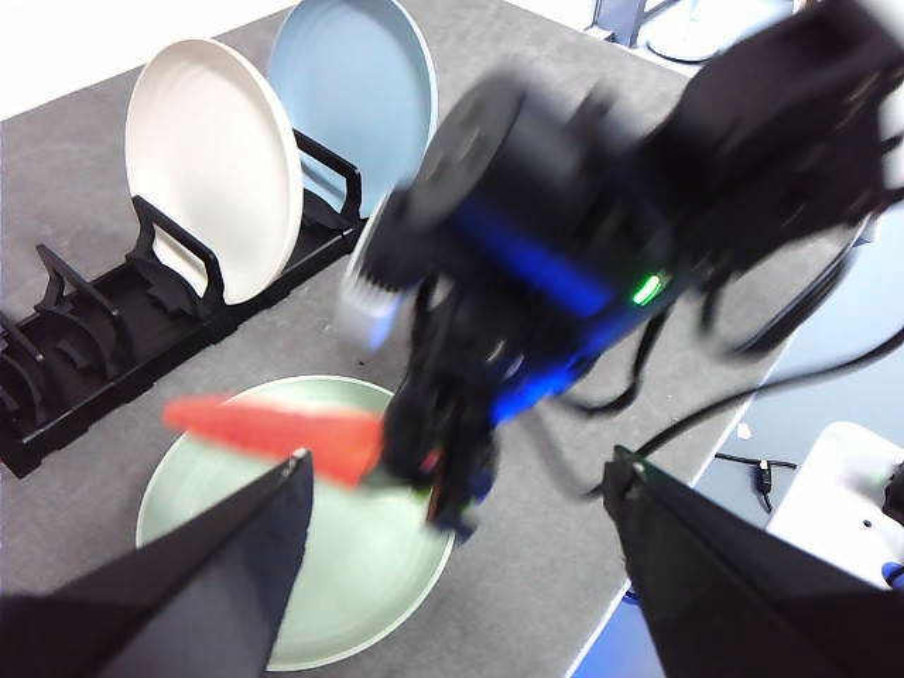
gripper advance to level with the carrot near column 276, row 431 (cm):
14.7
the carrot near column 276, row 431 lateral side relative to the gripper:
left
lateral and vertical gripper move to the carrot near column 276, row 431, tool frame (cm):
left 8.6, down 7.1
